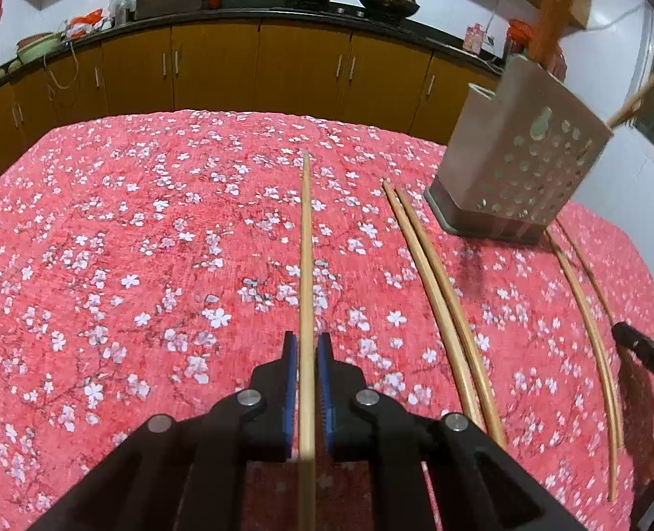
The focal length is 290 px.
What distance separates the spot at (x=250, y=347) from the camera? A rough figure will do. Approx. 12 cm.
Is the separation between the spot at (x=306, y=313) and the camera under 8.7 cm? Reply YES or NO. NO.
How far does the camera sit from the spot at (x=286, y=243)? A rough figure will do. Approx. 17 cm.
If I drew a straight line from the spot at (x=286, y=243) to the spot at (x=208, y=512), how long would it be? A rough figure will do. Approx. 15 cm.
